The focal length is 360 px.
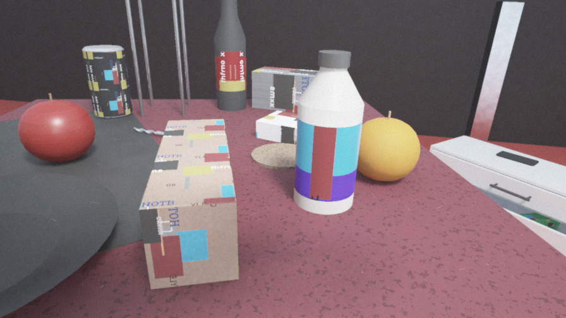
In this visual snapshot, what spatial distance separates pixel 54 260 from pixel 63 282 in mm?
21

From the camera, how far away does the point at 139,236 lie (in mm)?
322

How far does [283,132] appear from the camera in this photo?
546 millimetres

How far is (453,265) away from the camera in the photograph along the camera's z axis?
298 mm

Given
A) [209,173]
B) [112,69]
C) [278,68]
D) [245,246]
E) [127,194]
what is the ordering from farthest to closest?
[278,68] > [112,69] > [127,194] > [245,246] > [209,173]

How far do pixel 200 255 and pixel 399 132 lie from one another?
259 mm

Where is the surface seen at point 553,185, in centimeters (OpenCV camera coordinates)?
(94.6, 9.2, 124.8)

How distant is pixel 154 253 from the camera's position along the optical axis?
251 mm

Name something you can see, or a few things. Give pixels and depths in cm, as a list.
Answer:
- box (191, 207): 24.2 cm
- can (108, 81): 61.4 cm
- coaster (275, 156): 49.6 cm

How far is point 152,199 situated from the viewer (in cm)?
24.6

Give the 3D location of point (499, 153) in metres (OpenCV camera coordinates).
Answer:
(0.910, -0.025, 1.499)

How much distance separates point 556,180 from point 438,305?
1.351 metres

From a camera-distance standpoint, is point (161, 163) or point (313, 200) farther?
point (313, 200)

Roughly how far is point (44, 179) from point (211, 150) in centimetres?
19.3

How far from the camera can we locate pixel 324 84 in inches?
12.96

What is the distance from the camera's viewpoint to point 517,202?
1.318 m

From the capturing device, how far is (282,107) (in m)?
0.719

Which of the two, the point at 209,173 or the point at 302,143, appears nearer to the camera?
the point at 209,173
